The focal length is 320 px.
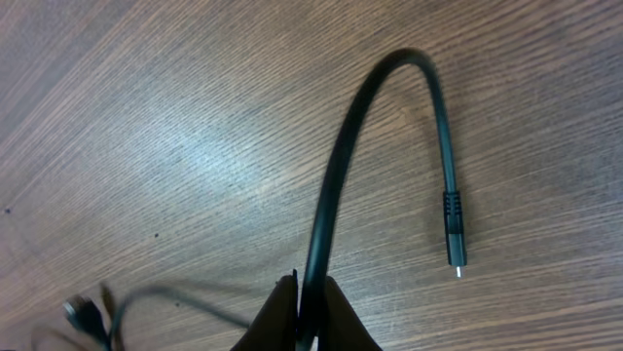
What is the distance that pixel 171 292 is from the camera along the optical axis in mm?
259

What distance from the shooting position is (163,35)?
0.665 feet

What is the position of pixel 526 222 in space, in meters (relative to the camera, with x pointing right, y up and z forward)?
(0.112, -0.025, 0.162)

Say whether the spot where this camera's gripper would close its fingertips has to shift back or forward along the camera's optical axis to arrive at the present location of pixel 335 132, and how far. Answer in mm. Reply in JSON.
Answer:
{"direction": "forward", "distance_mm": 87}

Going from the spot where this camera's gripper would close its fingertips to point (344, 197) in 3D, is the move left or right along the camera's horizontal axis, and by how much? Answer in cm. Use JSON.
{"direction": "right", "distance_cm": 2.2}

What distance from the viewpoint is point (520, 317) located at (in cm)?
17.4

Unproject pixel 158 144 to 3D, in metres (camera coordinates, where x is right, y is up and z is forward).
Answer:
(-0.108, 0.021, 0.225)

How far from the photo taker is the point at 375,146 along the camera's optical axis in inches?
6.96

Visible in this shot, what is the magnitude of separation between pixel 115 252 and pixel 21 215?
0.12m

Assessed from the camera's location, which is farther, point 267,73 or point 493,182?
point 267,73

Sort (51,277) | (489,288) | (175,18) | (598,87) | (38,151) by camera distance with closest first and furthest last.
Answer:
(598,87) → (489,288) → (175,18) → (38,151) → (51,277)

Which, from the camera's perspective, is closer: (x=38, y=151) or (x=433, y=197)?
(x=433, y=197)

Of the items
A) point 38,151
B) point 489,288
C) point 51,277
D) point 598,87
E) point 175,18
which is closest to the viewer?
point 598,87

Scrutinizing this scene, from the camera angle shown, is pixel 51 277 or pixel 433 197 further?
pixel 51 277

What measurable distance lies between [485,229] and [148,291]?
0.26 m

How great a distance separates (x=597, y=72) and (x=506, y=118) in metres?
0.04

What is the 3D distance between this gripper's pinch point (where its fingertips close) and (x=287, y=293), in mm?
18

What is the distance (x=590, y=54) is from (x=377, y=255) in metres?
0.14

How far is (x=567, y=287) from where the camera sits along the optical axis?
0.16m

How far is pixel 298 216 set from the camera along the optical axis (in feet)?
0.67

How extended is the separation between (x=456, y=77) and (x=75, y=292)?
36.9 centimetres

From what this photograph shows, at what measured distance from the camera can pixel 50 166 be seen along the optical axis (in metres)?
0.27

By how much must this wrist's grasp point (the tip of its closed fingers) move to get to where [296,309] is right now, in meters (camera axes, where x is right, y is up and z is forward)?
(-0.003, 0.000, -0.013)

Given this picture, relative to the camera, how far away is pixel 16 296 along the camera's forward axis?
338 millimetres

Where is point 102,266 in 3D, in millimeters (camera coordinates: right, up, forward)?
(-184, -82, 279)

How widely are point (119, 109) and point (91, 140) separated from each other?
4.1 cm

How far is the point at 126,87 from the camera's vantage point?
22.2cm
